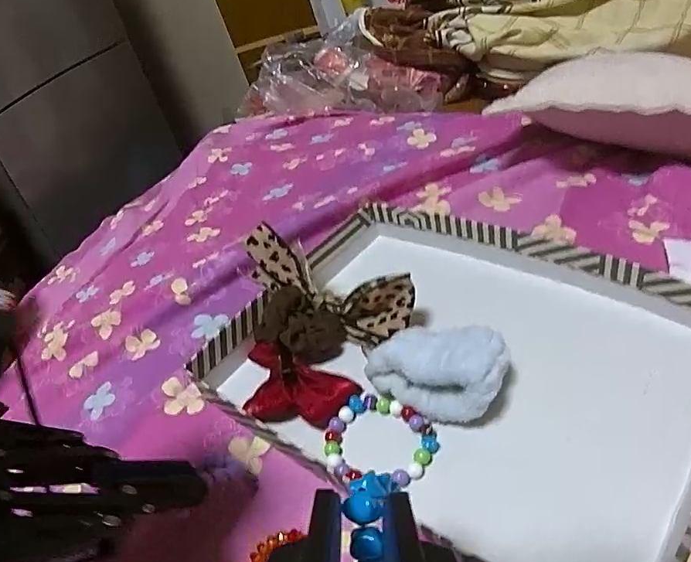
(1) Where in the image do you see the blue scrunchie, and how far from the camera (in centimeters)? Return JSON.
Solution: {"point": [441, 372], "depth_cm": 26}
